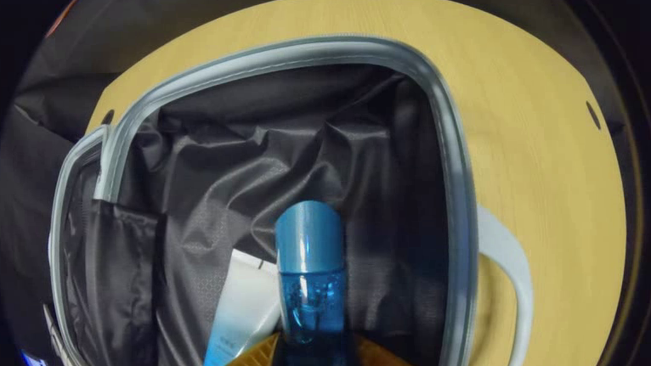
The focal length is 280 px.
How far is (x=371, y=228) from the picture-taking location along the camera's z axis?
14.8cm

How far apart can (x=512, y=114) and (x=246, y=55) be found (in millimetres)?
211

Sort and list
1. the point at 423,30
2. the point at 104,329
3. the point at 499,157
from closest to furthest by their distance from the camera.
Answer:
the point at 104,329 → the point at 499,157 → the point at 423,30

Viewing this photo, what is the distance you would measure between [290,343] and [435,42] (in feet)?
1.023

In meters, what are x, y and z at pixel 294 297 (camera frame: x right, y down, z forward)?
(-0.015, 0.063, 0.118)

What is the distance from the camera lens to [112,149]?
0.503 feet

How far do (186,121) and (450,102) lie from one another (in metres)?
0.180

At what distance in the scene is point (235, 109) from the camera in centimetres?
17.3

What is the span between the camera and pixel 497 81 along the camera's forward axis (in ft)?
0.645

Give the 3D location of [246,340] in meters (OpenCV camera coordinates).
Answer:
(-0.047, 0.104, 0.127)

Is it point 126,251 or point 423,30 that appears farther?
point 423,30

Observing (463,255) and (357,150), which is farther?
(357,150)

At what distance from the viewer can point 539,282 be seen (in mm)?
139

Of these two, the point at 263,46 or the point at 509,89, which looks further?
the point at 509,89

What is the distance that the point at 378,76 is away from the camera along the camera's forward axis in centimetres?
14.2

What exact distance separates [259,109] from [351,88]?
63 millimetres

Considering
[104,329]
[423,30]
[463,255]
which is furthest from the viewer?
[423,30]

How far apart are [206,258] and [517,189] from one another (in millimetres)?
233

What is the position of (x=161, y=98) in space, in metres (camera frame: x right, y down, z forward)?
(-0.118, -0.075, 0.162)

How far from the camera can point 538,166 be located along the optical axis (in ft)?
0.547

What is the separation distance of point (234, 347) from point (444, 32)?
0.368 meters

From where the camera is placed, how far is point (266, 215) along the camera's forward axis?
6.45 inches

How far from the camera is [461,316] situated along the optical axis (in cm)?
7.8
